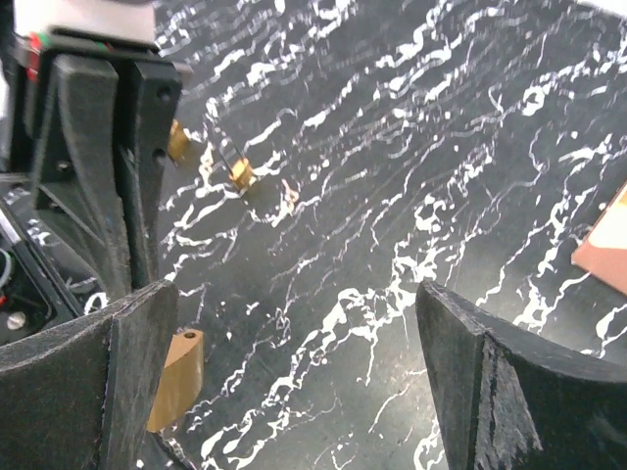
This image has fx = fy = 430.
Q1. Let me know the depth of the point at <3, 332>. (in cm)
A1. 45.7 cm

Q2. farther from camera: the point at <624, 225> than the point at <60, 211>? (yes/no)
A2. yes

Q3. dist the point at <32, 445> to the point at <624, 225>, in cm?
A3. 47.0 cm

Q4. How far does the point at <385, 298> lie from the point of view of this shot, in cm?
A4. 40.8 cm

